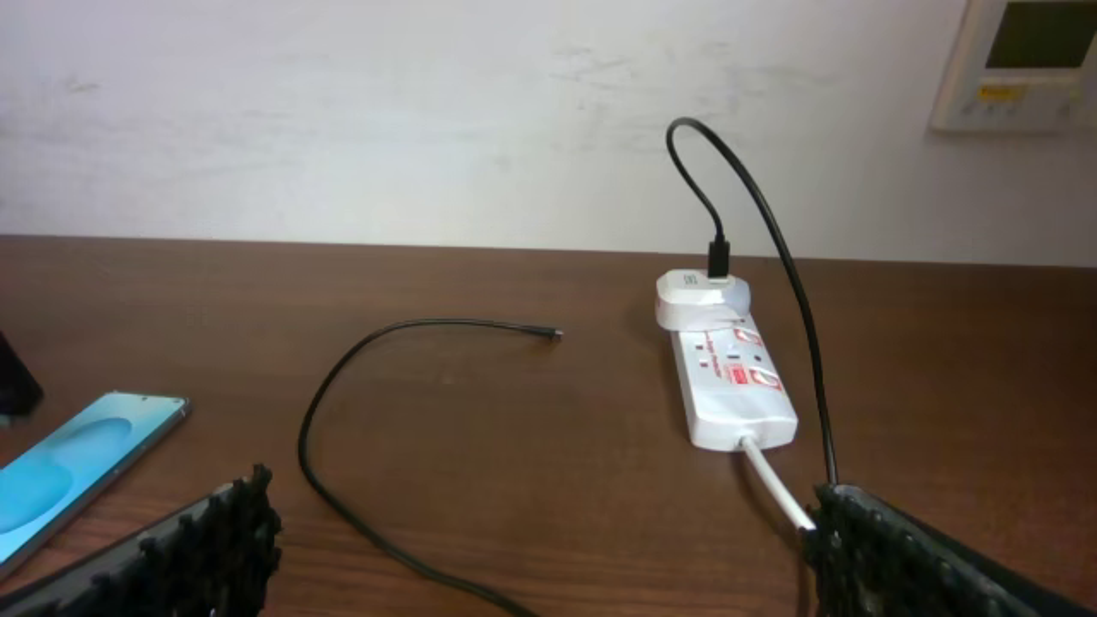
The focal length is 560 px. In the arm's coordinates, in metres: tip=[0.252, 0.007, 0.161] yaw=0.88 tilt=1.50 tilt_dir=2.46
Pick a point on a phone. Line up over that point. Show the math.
Phone: pixel (62, 472)
Going straight down, the gripper lands: below the picture
Gap right in the picture: about -0.285 m
Gap up in the picture: about 0.166 m
Picture right, in the arm's axes = (cos(yaw), sin(yaw)) = (cos(0.88), sin(0.88)) = (0.637, 0.771)
Picture up, in the arm's axes = (-sin(yaw), cos(yaw)) = (-0.771, 0.637)
Move = gap right * picture right + gap up * picture up = -0.285 * (0.637, 0.771) + 0.166 * (-0.771, 0.637) = (-0.310, -0.114) m
New position = tip + move = (0.252, 0.007) + (-0.310, -0.114) = (-0.058, -0.107) m
Length of the move = sqrt((-0.310)^2 + (-0.114)^2) = 0.330 m
Lined up before the move (within 0.02 m)? 0.330 >= 0.02, so no
